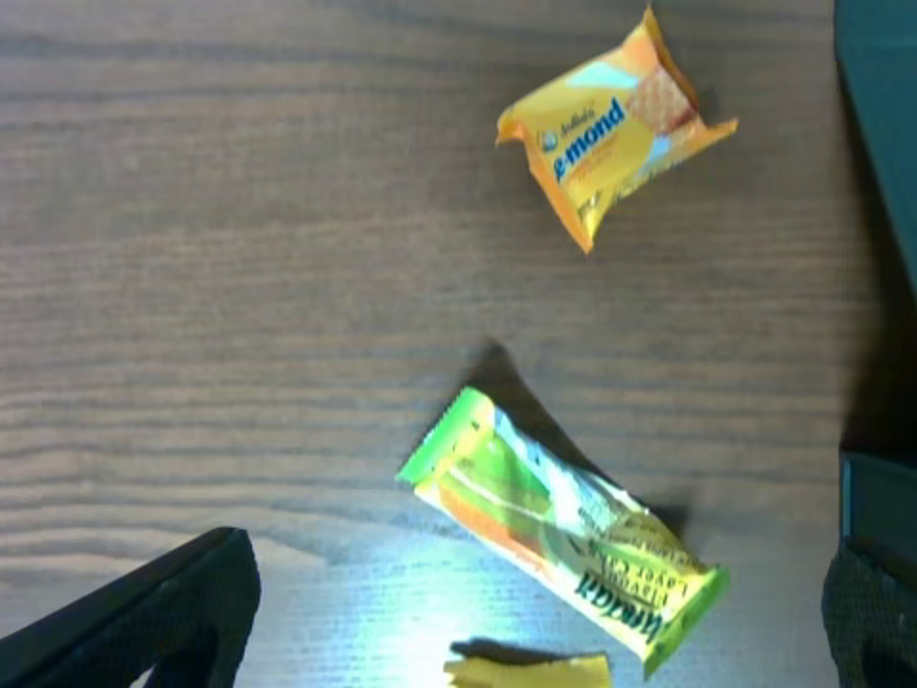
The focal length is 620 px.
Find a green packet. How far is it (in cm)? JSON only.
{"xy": [545, 513], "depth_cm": 22.8}
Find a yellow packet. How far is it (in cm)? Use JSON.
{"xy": [610, 127], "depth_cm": 22.7}
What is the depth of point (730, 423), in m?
0.250
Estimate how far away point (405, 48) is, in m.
0.258
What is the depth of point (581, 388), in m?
0.252
